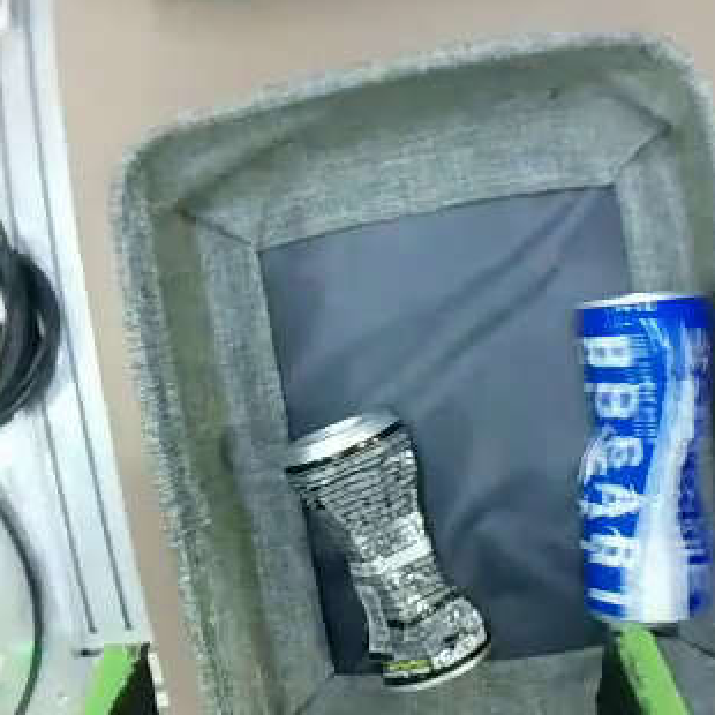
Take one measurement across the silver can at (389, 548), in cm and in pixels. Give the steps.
Actual size ≈ 11.7 cm
Opposite edges: (334, 424), (448, 679)
Apparent size = √((448 − 334)² + (679 − 424)²) = 279 px
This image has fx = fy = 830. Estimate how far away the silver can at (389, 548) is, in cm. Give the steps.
Depth = focal length × actual size ÷ apparent size = 830 × 11.7 ÷ 279 = 34.8 cm
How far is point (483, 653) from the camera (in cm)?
34.6
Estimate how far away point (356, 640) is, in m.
0.370
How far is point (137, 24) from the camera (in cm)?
37.1
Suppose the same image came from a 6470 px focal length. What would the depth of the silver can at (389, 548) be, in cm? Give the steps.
Depth = focal length × actual size ÷ apparent size = 6470 × 11.7 ÷ 279 = 271.3 cm
